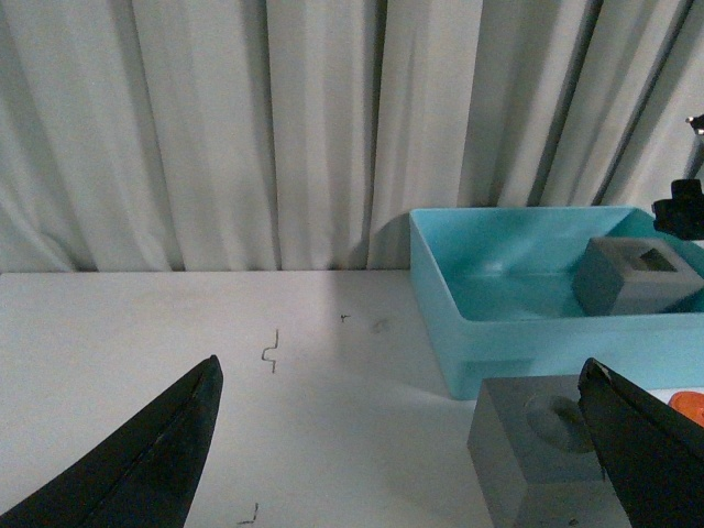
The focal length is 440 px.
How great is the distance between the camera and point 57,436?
0.40 metres

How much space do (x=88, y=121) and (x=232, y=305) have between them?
265 mm

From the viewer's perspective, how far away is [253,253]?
2.007 feet

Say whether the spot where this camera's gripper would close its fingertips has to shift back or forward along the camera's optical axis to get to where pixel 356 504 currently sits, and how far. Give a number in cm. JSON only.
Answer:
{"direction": "forward", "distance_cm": 24.0}

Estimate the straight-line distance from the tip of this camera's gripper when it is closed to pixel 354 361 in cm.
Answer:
38.3

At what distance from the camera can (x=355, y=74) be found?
47.9 centimetres

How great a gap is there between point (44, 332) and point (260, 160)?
32.6 cm

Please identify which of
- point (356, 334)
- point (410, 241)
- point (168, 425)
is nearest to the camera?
point (168, 425)

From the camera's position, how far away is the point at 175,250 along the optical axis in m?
0.61

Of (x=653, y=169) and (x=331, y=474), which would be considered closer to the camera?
(x=331, y=474)

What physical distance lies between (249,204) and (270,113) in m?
0.12

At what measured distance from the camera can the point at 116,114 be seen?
1.610 ft

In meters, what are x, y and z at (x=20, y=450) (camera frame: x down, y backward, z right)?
(0.158, -0.381, -0.290)

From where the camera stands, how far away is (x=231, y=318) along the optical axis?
53.8 cm

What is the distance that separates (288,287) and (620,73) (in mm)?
469

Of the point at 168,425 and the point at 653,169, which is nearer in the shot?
the point at 168,425

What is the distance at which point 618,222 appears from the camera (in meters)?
0.60

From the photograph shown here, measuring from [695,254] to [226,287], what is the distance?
574mm

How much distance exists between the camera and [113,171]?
521mm

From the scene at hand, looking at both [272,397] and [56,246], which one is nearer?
[272,397]

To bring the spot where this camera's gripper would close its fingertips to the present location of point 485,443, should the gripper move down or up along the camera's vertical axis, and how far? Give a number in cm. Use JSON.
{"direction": "down", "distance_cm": 11.2}

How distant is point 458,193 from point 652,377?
29.5 centimetres

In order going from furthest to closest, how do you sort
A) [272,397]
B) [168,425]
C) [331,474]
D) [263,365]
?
[263,365]
[272,397]
[331,474]
[168,425]

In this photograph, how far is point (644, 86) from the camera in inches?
20.26

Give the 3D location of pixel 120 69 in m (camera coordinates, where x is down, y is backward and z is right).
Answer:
(-0.216, -0.469, -0.249)

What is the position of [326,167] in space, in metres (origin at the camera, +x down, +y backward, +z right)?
(-0.125, -0.537, -0.031)

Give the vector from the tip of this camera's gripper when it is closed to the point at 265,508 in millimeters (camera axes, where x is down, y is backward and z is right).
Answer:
(163, -237, -76)
